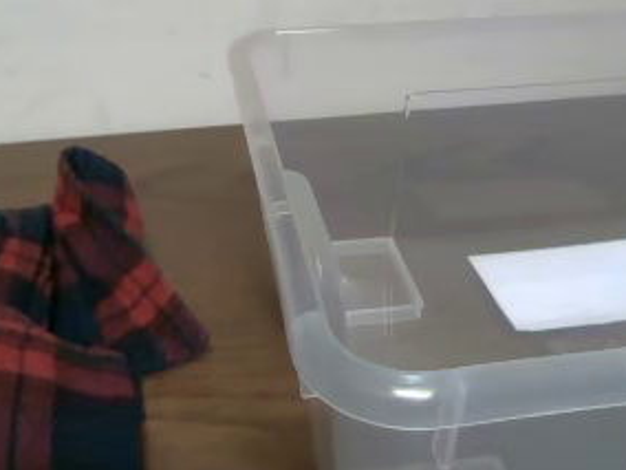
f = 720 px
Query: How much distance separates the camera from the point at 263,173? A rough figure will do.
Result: Its depth is about 9 in.
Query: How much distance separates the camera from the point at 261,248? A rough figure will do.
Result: Its depth is about 18 in.
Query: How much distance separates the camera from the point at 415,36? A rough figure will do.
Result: Its depth is about 15 in.
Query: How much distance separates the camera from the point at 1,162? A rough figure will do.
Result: Its depth is about 22 in.
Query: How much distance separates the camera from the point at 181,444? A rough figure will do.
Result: Its depth is about 13 in.
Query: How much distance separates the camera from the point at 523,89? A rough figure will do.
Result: Its depth is about 16 in.
